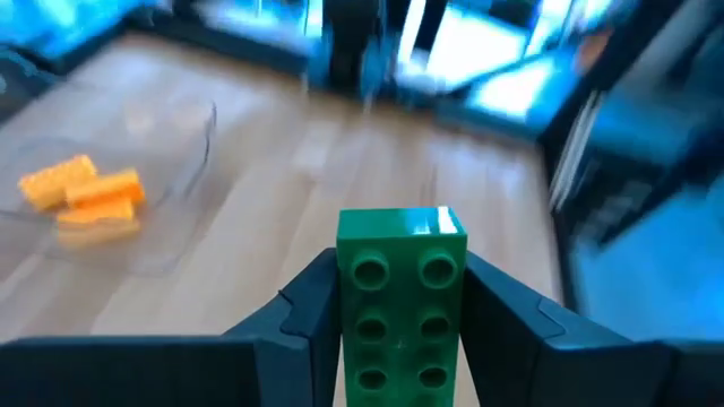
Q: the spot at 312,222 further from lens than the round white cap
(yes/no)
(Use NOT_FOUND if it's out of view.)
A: NOT_FOUND
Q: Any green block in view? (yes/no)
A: Yes
